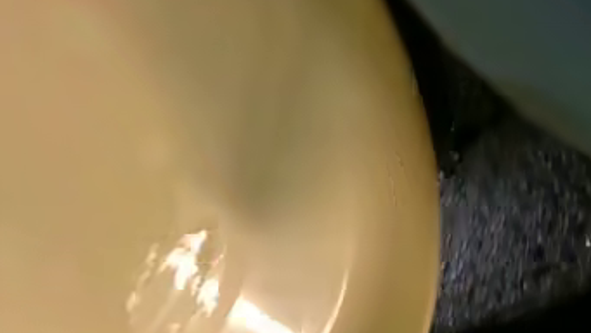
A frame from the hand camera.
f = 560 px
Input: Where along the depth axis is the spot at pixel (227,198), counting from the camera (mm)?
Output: 114 mm
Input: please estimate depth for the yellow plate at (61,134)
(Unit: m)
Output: 0.114 m
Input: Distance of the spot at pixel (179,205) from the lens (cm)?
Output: 11.7 cm
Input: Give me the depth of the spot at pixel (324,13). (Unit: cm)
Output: 9.1 cm
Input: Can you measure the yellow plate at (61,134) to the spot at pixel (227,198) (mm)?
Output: 36 mm
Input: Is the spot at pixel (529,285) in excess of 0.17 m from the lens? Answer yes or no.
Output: no
